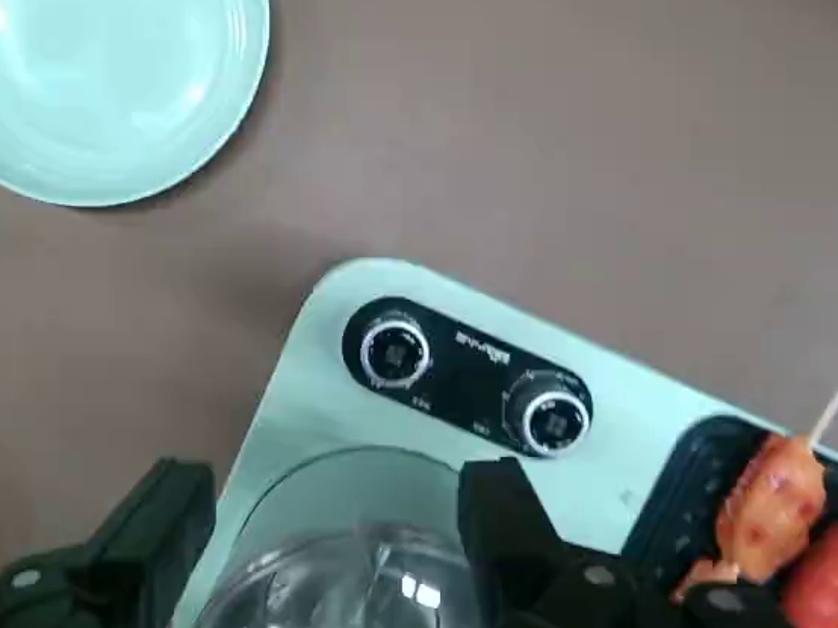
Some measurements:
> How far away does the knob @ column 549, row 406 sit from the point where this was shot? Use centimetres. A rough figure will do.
28
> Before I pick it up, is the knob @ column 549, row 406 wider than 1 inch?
Yes.
